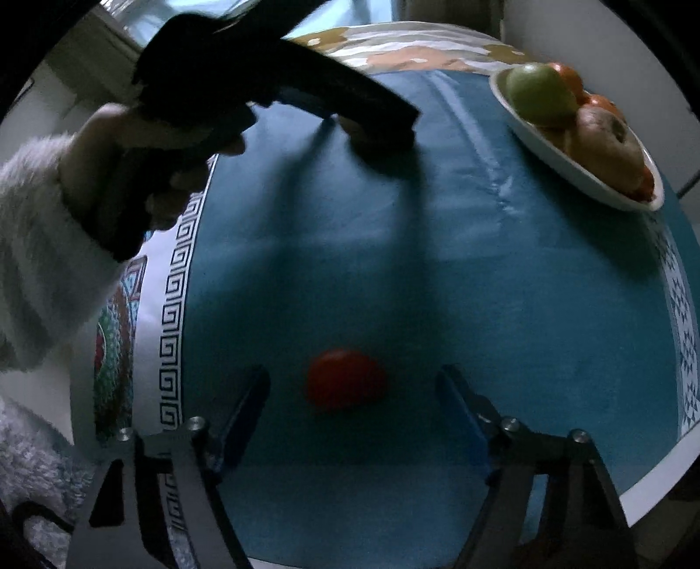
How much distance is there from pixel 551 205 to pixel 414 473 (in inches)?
7.33

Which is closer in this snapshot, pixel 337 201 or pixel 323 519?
pixel 323 519

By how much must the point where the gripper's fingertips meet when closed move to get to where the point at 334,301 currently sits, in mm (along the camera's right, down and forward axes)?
(-9, -35, 15)

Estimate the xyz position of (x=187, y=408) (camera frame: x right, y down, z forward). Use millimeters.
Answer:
(-104, 70, 139)

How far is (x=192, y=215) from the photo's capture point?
190 millimetres

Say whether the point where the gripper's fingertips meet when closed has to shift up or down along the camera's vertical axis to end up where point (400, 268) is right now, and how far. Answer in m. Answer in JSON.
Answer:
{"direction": "up", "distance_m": 0.053}

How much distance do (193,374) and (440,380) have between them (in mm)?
144

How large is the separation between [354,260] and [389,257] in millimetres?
20

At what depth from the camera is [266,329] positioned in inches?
5.74

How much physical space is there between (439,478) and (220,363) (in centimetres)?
13.6

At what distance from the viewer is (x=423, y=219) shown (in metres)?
0.151

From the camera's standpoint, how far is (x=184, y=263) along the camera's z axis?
17.4 centimetres

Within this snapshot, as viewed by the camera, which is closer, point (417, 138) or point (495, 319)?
point (495, 319)

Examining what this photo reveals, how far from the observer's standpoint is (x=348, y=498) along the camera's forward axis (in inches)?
4.28

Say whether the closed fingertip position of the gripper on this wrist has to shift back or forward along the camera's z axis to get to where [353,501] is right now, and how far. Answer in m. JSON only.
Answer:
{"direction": "back", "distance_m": 0.022}

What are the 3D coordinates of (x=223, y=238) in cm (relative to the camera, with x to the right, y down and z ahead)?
(-9.1, -4.3, 17.4)

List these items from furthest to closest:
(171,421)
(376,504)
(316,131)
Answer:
(316,131) > (171,421) > (376,504)

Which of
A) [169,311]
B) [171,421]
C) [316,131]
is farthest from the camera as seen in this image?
[316,131]

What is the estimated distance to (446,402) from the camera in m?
0.098

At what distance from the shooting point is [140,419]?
14.1 cm

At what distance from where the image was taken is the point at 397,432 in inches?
4.60

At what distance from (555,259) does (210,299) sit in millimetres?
221

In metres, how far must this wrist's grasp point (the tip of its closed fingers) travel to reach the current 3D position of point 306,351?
0.027

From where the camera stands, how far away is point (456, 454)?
0.108m

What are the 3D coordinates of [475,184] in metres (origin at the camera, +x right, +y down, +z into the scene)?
(0.083, -0.076, 0.152)
